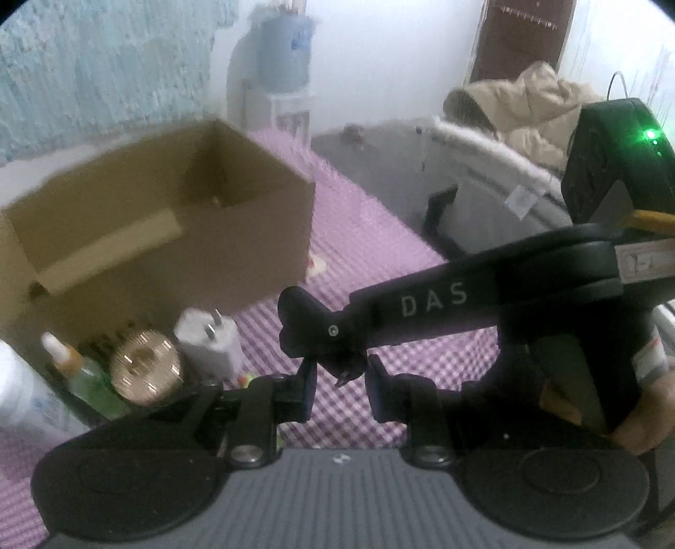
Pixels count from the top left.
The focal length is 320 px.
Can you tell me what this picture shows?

A black gripper labelled DAS is held over a checked cloth with an open cardboard box, a white plug adapter and some small bottles on it, in a room with a water dispenser in the background.

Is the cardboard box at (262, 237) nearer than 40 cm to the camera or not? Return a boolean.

true

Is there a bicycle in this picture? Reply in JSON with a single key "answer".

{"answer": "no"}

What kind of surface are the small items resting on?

They are resting on a surface covered with a purple and white checked cloth.

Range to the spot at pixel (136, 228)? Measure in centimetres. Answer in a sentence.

The spot at pixel (136, 228) lies at roughly 33.7 cm from the camera.

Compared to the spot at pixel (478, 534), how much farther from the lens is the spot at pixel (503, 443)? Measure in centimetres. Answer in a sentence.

Relative to the camera, the spot at pixel (503, 443) is deeper than the spot at pixel (478, 534) by 2.4 cm.

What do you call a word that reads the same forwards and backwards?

A word that reads the same in both directions is called a palindrome.

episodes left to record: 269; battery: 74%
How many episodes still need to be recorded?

There are 269 episodes left to record.

